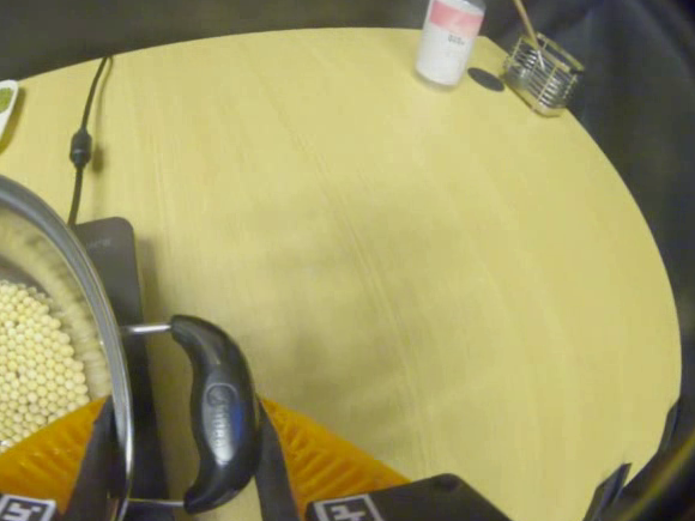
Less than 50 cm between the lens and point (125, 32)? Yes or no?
Yes.

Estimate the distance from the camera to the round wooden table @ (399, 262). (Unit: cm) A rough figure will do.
28 cm.

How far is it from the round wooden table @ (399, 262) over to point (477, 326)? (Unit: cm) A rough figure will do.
8 cm.

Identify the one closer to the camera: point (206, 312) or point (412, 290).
Point (206, 312).

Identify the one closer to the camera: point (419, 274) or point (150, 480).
Point (150, 480).

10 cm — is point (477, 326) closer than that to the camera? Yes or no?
No.

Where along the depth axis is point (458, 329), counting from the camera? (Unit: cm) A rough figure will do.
26 cm.

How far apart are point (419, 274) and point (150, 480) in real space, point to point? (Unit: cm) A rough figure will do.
22 cm.

